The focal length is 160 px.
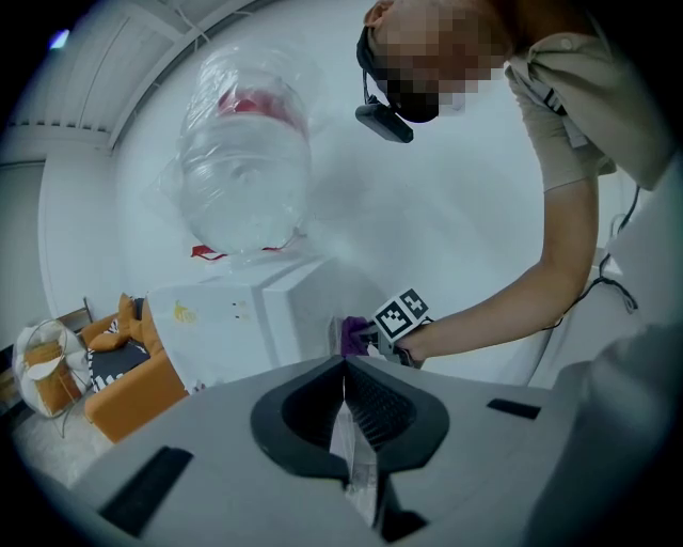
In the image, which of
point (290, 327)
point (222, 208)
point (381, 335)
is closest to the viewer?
point (290, 327)

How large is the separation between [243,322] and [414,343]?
26.8 cm

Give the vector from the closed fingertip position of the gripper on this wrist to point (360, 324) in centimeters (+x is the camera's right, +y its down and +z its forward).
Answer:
(3.7, 7.2, 27.7)

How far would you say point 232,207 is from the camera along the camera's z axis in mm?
189

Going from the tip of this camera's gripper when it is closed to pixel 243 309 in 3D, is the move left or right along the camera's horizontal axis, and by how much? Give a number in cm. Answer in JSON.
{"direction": "left", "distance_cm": 10.0}

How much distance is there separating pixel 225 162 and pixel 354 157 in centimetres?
37.3

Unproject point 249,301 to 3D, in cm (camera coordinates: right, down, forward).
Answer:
(-8.5, 2.6, 13.4)

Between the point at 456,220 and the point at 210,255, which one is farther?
the point at 456,220

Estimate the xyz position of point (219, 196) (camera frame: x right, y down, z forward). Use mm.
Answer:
(-165, -104, 173)

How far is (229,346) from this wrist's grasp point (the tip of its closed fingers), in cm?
14.2

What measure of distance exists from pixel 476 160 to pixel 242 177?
62.8 centimetres

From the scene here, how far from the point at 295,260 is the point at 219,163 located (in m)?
0.181

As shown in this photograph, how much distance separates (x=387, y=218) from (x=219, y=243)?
0.411 metres

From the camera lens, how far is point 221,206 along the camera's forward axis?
0.181 meters

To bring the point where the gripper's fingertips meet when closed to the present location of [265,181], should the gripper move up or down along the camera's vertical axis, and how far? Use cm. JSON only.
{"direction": "up", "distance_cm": 18.6}

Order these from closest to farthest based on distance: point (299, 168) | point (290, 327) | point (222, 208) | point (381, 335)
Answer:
point (290, 327), point (222, 208), point (299, 168), point (381, 335)

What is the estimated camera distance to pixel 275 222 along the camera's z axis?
0.785 ft

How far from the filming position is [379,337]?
11.71 inches

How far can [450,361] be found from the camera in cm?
52.6

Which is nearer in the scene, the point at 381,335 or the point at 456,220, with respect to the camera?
the point at 381,335

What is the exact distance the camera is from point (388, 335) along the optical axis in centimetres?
26.8

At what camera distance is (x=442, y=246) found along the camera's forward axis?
441 millimetres

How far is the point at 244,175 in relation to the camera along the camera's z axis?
17.9 centimetres

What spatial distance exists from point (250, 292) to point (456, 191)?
567mm

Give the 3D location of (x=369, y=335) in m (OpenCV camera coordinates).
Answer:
(0.059, 0.133, 0.327)

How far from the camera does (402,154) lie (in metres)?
0.393

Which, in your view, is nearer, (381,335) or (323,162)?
(381,335)
